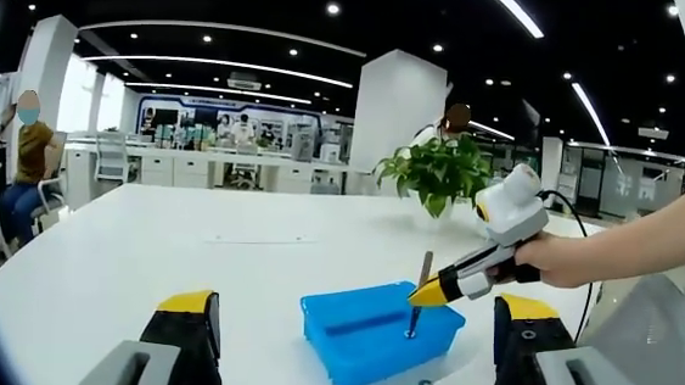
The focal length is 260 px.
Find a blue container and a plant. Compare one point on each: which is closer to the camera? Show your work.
Blue container: at (354, 328), depth ~ 29.3 cm
Plant: at (444, 169), depth ~ 72.4 cm
Compare the depths: 29.3 < 72.4
Answer: blue container
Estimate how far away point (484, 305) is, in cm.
36.7
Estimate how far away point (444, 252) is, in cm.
62.6
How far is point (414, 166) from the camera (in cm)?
80.4
